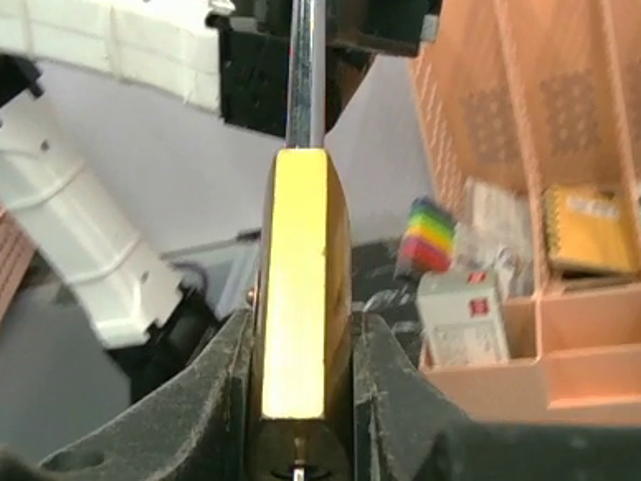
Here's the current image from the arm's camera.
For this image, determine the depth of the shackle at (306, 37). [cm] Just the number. 15.0
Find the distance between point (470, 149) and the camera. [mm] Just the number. 735
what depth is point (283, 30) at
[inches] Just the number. 6.8
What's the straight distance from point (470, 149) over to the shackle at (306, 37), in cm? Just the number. 60.8
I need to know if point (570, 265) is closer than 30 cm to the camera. nope
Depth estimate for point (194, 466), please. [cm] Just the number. 8.1
